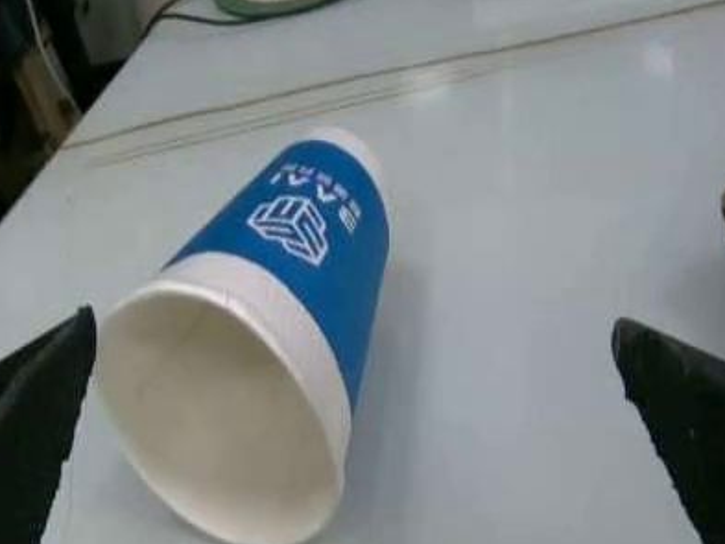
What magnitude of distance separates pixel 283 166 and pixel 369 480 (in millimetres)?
94

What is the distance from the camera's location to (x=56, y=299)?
0.32 metres

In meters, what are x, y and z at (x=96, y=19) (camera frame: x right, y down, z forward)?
(-1.226, -0.879, 2.670)

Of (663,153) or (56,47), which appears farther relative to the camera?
(56,47)

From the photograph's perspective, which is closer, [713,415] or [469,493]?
[713,415]

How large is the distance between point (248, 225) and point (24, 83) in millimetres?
2065

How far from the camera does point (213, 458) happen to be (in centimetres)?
20.9

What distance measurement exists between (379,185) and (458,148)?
3.82 inches

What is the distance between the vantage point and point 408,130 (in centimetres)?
35.8

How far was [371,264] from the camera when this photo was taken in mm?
224

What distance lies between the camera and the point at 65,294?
12.69 inches

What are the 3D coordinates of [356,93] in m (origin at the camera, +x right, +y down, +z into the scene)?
(-0.005, -0.088, 0.399)

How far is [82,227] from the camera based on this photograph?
0.36 meters

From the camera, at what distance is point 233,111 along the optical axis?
422 millimetres

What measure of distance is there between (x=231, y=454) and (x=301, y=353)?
64 millimetres

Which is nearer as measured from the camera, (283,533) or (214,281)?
(214,281)

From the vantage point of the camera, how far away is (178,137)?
0.41 m

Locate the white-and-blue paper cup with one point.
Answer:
[259, 354]
